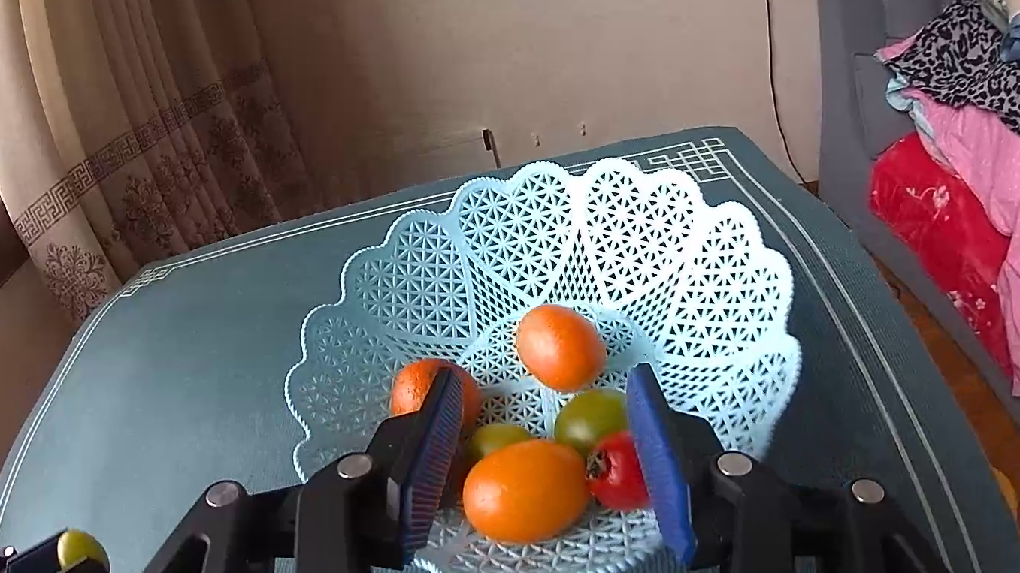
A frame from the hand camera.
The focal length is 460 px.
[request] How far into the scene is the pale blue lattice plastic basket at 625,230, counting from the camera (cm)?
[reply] Approx. 25 cm
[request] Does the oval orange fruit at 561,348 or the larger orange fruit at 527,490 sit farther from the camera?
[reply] The oval orange fruit
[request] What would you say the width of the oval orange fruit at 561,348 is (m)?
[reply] Approx. 0.04 m
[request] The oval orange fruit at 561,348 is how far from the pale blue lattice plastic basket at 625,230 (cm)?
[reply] Approx. 9 cm
